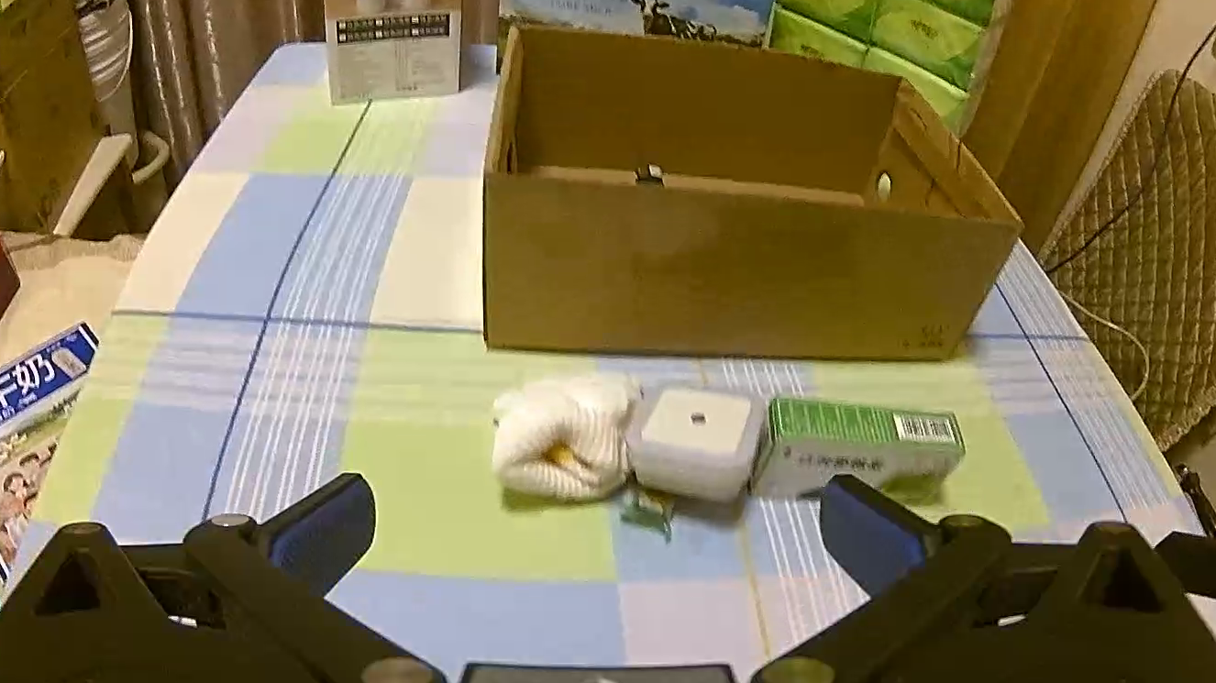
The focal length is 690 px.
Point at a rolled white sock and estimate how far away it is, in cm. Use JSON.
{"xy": [557, 442], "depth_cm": 33.5}
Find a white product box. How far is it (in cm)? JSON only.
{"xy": [392, 3], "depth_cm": 56.5}
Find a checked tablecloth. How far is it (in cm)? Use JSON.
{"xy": [269, 301], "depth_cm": 43.0}
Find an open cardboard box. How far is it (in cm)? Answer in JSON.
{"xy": [735, 274], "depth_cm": 39.0}
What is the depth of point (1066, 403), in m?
0.45
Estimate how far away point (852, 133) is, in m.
0.56
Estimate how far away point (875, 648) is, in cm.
6.4
